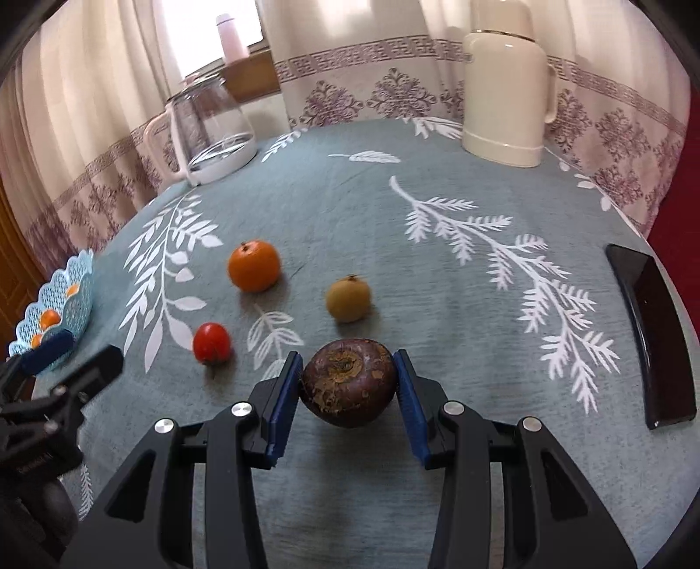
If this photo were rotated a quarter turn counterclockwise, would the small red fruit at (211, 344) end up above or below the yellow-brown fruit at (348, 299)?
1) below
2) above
1
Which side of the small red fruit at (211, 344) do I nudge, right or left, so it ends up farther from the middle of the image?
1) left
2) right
2
